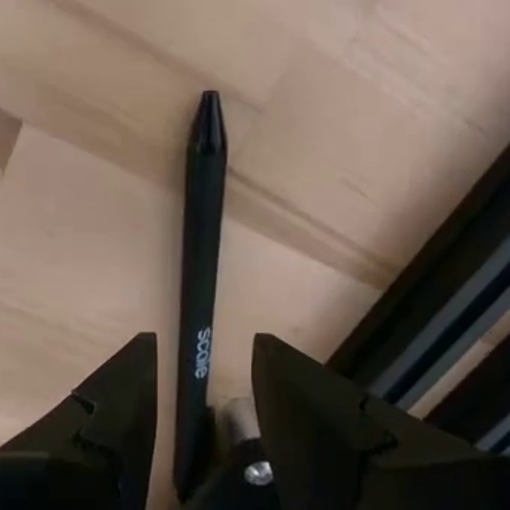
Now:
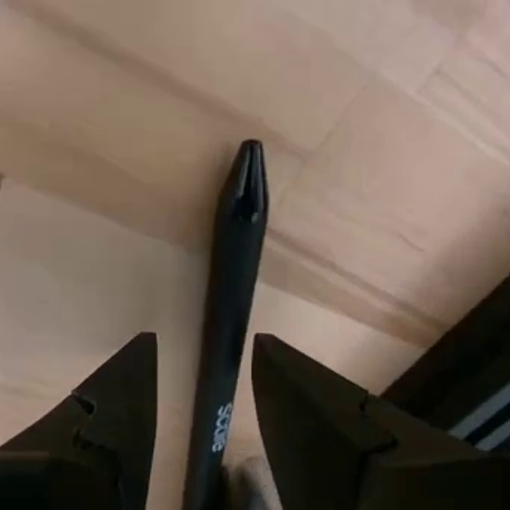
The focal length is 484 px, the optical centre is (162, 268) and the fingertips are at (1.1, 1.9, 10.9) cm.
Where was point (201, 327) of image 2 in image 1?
[180, 257]
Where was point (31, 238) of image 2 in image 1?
[42, 175]
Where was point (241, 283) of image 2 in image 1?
[205, 215]
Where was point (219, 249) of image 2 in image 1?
[190, 187]
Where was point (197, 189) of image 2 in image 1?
[170, 134]
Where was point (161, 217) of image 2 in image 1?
[143, 158]
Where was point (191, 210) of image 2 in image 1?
[166, 153]
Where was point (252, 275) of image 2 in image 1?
[216, 210]
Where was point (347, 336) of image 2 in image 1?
[312, 277]
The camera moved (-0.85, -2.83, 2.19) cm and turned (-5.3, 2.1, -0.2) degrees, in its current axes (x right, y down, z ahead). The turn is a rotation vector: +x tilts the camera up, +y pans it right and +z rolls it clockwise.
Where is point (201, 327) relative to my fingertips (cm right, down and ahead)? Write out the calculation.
Match in image 1: (180, 257)
Lens distortion: small
With the camera's turn undone = (180, 257) rotated by (5.3, -2.1, 0.2) degrees = (162, 212)
Disparity in y = 212 - 327 = -115 px
Pixels from centre = 212 - 268 = -56 px
Depth = (focal length · move down - pixels from centre · move ahead) / disparity = (484 · (-2.83) - (-56) · 2.19) / (-115) = (-1369.72 - (-122.64)) / (-115) = -1247.08 / (-115) = 10.8 cm
Right of the camera = (x - centre x) · depth / focal length = (201 - 162) · 10.8 / 484 = 0.9 cm
Down from the camera = (y - centre y) · depth / focal length = (327 - 268) · 10.8 / 484 = 1.3 cm
Offset = (right, down, depth) - fingertips = (0.9, 1.3, 10.8) - (1.1, 1.9, 10.9) = (-0.2, -0.6, -0.1) cm
If I closed now, would that point be between the fingertips? yes
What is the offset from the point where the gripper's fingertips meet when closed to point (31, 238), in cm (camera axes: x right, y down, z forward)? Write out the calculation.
Match in image 1: (42, 175)
Lens distortion: small
With the camera's turn undone = (42, 175) rotated by (5.3, -2.1, 0.2) degrees = (20, 126)
Disparity in y = 126 - 238 = -112 px
Pixels from centre = 126 - 268 = -142 px
Depth = (focal length · move down - pixels from centre · move ahead) / disparity = (484 · (-2.83) - (-142) · 2.19) / (-112) = (-1369.72 - (-310.98)) / (-112) = -1058.74 / (-112) = 9.5 cm
Right of the camera = (x - centre x) · depth / focal length = (31 - 162) · 9.5 / 484 = -2.6 cm
Down from the camera = (y - centre y) · depth / focal length = (238 - 268) · 9.5 / 484 = -0.6 cm
Offset = (right, down, depth) - fingertips = (-2.6, -0.6, 9.5) - (1.1, 1.9, 10.9) = (-3.7, -2.5, -1.4) cm
If I closed now, would that point be between the fingertips? no
